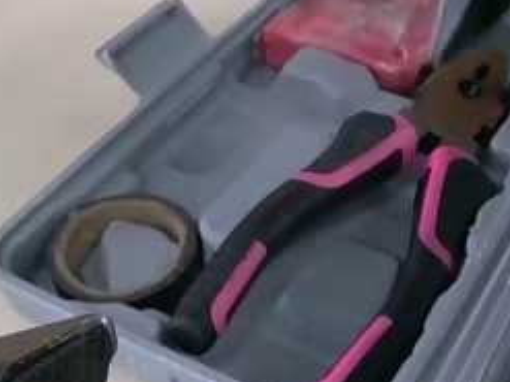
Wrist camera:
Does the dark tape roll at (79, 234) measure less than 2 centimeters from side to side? No
